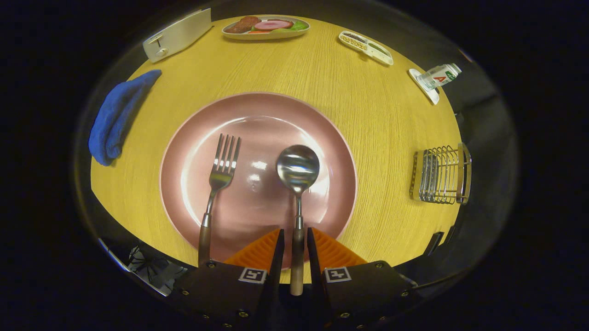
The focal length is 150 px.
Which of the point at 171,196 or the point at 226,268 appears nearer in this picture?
the point at 226,268

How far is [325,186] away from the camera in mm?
163

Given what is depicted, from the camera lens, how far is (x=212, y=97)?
154 millimetres

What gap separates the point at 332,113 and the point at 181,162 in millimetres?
198

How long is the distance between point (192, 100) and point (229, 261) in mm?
219

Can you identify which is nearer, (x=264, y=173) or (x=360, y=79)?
(x=264, y=173)

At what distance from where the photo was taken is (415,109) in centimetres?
23.6

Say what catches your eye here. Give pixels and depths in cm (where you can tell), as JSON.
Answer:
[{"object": "spoon", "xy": [298, 172], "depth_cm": 14.3}, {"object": "blue cloth", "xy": [117, 117]}, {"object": "wire cutlery holder", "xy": [441, 174]}, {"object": "pink plate", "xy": [322, 133], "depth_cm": 15.5}, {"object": "small divided tray", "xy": [366, 47]}, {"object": "coaster", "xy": [432, 95]}]

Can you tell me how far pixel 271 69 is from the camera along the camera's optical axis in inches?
6.85

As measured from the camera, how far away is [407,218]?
8.15 inches

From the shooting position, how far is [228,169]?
0.475 ft

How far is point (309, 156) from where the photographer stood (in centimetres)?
14.8

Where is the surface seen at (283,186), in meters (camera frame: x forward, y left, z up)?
(0.158, 0.016, -0.018)

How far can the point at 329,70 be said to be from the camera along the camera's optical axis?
0.637ft

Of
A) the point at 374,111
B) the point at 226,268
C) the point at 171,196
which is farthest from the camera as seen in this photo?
the point at 374,111

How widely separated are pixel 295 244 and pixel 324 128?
138mm

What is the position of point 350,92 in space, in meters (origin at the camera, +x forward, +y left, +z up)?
(0.197, -0.083, 0.143)

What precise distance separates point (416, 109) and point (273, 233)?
1.269 ft
